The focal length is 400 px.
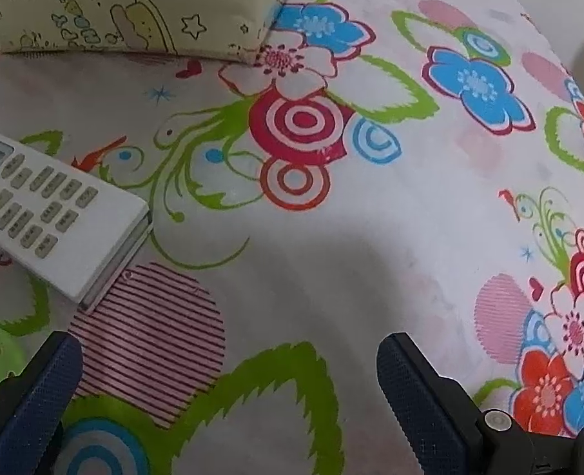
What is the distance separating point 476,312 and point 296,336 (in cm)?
7.4

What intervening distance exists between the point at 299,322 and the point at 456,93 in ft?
0.559

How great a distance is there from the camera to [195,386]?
0.397 ft

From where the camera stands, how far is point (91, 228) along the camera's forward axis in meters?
0.124

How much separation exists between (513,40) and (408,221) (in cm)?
24.5

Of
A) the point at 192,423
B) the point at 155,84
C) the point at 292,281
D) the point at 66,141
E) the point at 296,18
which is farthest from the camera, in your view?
the point at 296,18

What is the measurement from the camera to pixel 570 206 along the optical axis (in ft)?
0.597

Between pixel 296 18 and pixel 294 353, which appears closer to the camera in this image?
pixel 294 353

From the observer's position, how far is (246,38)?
0.188m

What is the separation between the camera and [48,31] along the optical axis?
0.187m

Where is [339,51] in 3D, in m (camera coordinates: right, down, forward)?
(0.032, -0.113, 0.224)

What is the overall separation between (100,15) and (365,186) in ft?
0.557

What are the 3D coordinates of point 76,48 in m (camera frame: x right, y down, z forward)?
(-0.131, -0.119, 0.201)

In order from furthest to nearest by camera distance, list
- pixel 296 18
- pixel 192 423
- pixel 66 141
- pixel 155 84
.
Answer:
pixel 296 18 → pixel 155 84 → pixel 66 141 → pixel 192 423

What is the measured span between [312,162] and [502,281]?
99 millimetres

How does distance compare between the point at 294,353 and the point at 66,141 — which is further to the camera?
the point at 66,141

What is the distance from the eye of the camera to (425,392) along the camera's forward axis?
8.6 centimetres

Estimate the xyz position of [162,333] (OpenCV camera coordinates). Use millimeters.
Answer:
(-44, 33, 129)

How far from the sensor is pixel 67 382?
9.2 centimetres

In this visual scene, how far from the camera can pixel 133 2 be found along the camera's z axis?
0.170 metres

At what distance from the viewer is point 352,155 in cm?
17.9

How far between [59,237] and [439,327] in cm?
14.2

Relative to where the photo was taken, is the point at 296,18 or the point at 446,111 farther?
the point at 296,18
